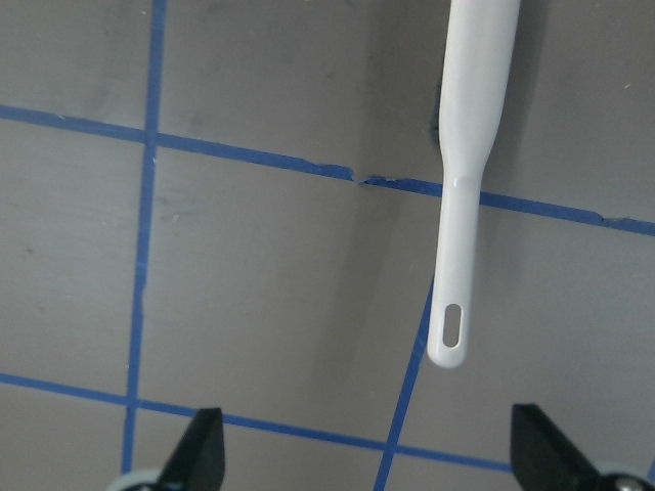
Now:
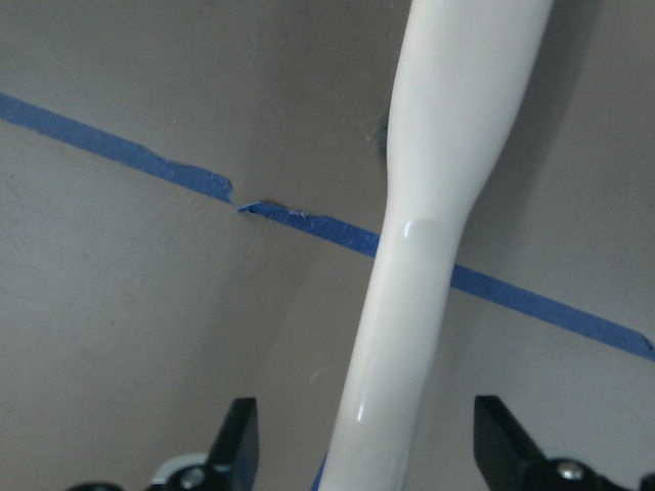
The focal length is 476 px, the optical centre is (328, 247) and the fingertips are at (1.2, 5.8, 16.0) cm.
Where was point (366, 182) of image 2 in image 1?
[426, 156]
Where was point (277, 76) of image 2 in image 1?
[370, 108]
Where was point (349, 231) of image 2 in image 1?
[420, 184]
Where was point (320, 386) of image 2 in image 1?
[415, 272]
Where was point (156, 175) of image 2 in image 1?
[311, 173]
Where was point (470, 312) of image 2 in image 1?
[494, 217]
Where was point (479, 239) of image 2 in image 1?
[493, 175]
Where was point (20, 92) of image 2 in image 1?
[232, 141]
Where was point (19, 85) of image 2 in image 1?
[232, 138]
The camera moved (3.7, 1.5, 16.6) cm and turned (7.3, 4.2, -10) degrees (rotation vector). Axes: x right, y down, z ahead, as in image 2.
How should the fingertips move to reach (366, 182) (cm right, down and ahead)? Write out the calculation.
In image 1: (426, 156)
Lens distortion: small
Corrected for the turn = (426, 156) rotated by (-7.3, -4.2, 10) degrees = (398, 233)
Disparity in y = 233 - 182 = 51 px
Pixels from centre = 233 - 247 = -14 px
Depth = (focal length * move down - pixels from centre * move ahead) / disparity = (476 * 1.5 - (-14) * 16.6) / 51 = (714 - (-232.4)) / 51 = 946.4 / 51 = 18.6 cm
Right of the camera = (x - centre x) * depth / focal length = (366 - 328) * 18.6 / 476 = 1.5 cm
Down from the camera = (y - centre y) * depth / focal length = (182 - 247) * 18.6 / 476 = -2.5 cm
Offset = (right, down, depth) - fingertips = (1.5, -2.5, 18.6) - (1.2, 5.8, 16.0) = (0.3, -8.3, 2.6) cm
Between the fingers? no
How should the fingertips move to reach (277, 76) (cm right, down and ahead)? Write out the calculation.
In image 1: (370, 108)
Lens distortion: small
Corrected for the turn = (370, 108) rotated by (-7.3, -4.2, 10) degrees = (352, 178)
Disparity in y = 178 - 76 = 102 px
Pixels from centre = 178 - 247 = -69 px
Depth = (focal length * move down - pixels from centre * move ahead) / disparity = (476 * 1.5 - (-69) * 16.6) / 102 = (714 - (-1145.4)) / 102 = 1859.4 / 102 = 18.2 cm
Right of the camera = (x - centre x) * depth / focal length = (277 - 328) * 18.2 / 476 = -1.9 cm
Down from the camera = (y - centre y) * depth / focal length = (76 - 247) * 18.2 / 476 = -6.5 cm
Offset = (right, down, depth) - fingertips = (-1.9, -6.5, 18.2) - (1.2, 5.8, 16.0) = (-3.1, -12.3, 2.2) cm
Between the fingers? no
